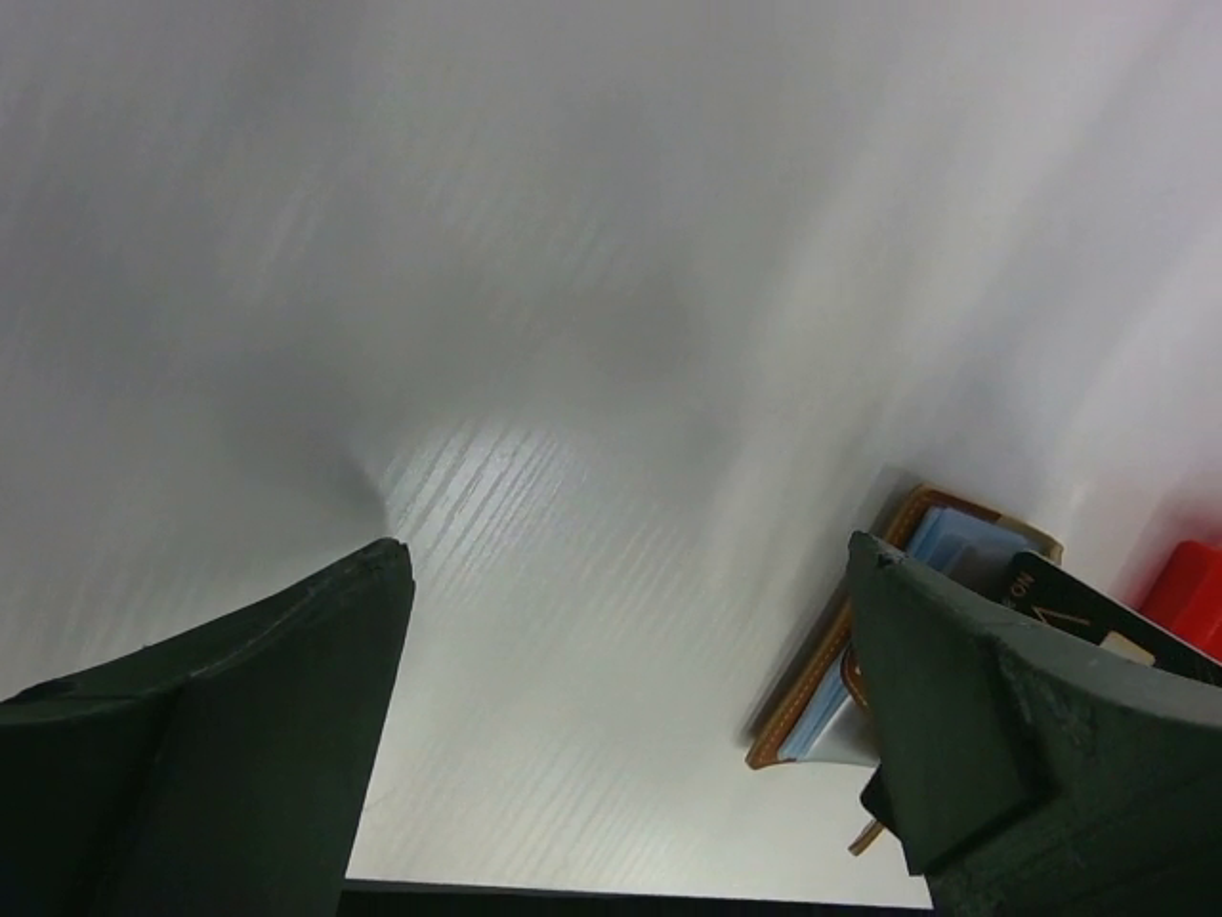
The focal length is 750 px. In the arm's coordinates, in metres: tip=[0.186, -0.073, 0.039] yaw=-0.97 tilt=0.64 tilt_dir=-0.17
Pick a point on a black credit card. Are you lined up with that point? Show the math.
Black credit card: pixel (1037, 591)
Going straight down, the gripper lands at: (568, 496)
Offset right in the picture: about 0.144 m
Offset up in the picture: about -0.056 m
Picture right, in the arm's axes = (cos(yaw), sin(yaw)) = (cos(-0.97), sin(-0.97)) = (0.565, -0.825)
Picture up, in the arm's axes = (-sin(yaw), cos(yaw)) = (0.825, 0.565)
Move = offset right * picture right + offset up * picture up = 0.144 * (0.565, -0.825) + (-0.056) * (0.825, 0.565) = (0.035, -0.150) m
Target = tip + move = (0.186, -0.073) + (0.035, -0.150) = (0.221, -0.223) m
Length of the move = sqrt(0.035^2 + (-0.150)^2) = 0.154 m
Lined up (within 0.02 m)? 0.154 >= 0.02, so no
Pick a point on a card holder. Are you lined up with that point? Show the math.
Card holder: pixel (833, 650)
Going straight down, the gripper lands at: (568, 496)
Offset right in the picture: about 0.087 m
Offset up in the picture: about -0.075 m
Picture right, in the arm's axes = (cos(yaw), sin(yaw)) = (cos(-0.97), sin(-0.97)) = (0.565, -0.825)
Picture up, in the arm's axes = (-sin(yaw), cos(yaw)) = (0.825, 0.565)
Move = offset right * picture right + offset up * picture up = 0.087 * (0.565, -0.825) + (-0.075) * (0.825, 0.565) = (-0.013, -0.114) m
Target = tip + move = (0.186, -0.073) + (-0.013, -0.114) = (0.173, -0.187) m
Length of the move = sqrt((-0.013)^2 + (-0.114)^2) = 0.115 m
Lined up (within 0.02 m)? 0.115 >= 0.02, so no
